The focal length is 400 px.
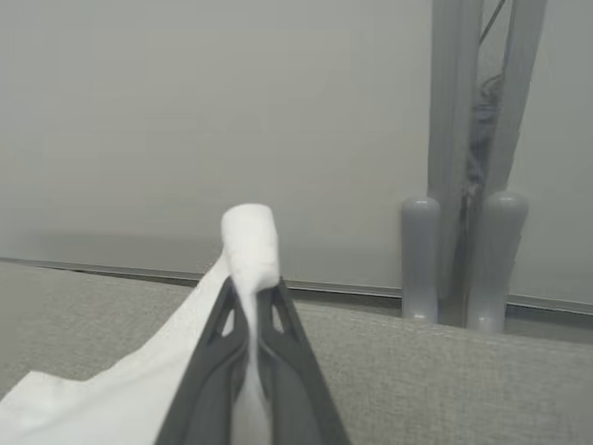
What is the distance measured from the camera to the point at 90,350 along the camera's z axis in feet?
0.631

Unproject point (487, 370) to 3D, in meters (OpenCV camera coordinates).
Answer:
(0.077, 0.060, 0.166)

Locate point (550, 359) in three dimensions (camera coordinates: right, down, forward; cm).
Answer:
(10.3, 5.6, 16.9)

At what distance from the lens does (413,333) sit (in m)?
0.182

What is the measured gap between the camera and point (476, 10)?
287mm

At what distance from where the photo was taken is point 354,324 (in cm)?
18.9

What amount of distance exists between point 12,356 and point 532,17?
387 millimetres

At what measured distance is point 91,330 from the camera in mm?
204

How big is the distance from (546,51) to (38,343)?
378mm

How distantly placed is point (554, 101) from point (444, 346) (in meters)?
0.239

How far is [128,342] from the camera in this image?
7.66 inches

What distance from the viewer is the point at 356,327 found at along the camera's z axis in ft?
0.615

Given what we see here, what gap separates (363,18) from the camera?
0.305m

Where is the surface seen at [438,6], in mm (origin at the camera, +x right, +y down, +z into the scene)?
(95, -147, 290)

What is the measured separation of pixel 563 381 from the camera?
162 millimetres
